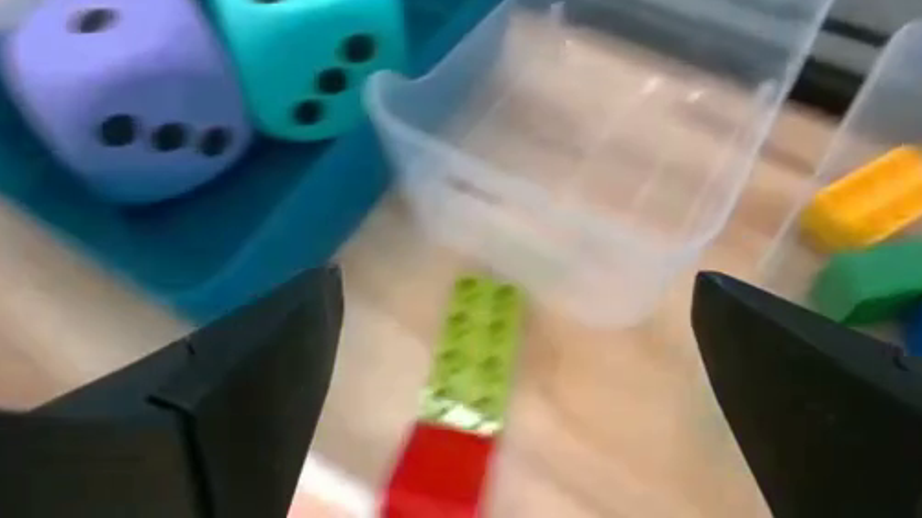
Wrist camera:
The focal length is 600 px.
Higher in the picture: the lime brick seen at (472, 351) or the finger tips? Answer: the finger tips
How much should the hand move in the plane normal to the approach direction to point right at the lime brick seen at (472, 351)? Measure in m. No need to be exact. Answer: 0.01 m to the left and 0.09 m down
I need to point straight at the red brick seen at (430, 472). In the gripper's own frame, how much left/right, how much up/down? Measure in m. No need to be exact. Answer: 0.02 m to the left and 0.12 m down
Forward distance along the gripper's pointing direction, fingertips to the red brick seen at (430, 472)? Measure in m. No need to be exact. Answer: 0.07 m
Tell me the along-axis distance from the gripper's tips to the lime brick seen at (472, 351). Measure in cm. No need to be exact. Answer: 11 cm
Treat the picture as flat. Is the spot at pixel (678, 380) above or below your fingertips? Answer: below
